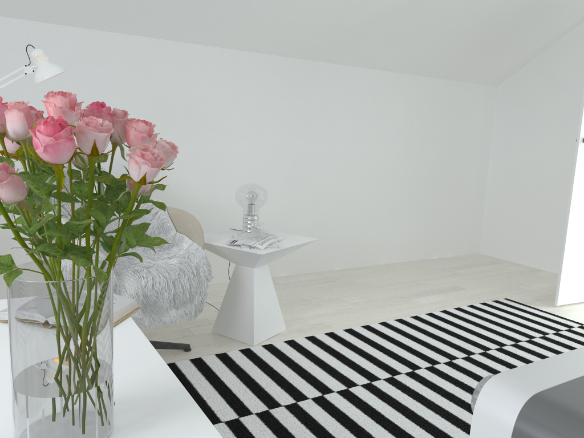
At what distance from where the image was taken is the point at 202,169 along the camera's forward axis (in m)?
3.42

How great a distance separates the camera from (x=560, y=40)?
4270 millimetres

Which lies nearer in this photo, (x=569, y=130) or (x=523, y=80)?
(x=569, y=130)

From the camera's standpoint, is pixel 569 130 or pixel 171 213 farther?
pixel 569 130

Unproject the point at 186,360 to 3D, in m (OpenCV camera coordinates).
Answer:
(-0.50, 0.66, 2.38)

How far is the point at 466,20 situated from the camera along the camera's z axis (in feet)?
12.2

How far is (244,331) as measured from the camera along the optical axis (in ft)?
8.57

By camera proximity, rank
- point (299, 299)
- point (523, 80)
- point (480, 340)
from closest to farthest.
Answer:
point (480, 340)
point (299, 299)
point (523, 80)

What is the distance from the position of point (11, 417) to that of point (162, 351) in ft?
5.04

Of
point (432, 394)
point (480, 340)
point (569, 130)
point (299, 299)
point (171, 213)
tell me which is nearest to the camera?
point (432, 394)

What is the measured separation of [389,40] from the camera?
3.72 m

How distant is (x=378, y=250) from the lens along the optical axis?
4.37m

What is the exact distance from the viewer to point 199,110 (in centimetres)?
335

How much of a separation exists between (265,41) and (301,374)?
7.25ft

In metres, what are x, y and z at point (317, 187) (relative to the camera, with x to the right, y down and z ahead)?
(0.20, -0.24, 3.93)

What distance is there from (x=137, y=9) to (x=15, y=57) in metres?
0.71

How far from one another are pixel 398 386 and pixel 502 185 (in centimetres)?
320

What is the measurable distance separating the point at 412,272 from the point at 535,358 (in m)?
1.64

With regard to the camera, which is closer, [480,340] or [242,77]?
[480,340]

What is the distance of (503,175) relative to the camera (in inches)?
189

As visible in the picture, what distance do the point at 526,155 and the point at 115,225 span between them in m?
3.69

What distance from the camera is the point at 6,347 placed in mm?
1247

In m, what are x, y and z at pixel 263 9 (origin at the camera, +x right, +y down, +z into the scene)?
(-0.17, -1.29, 3.11)
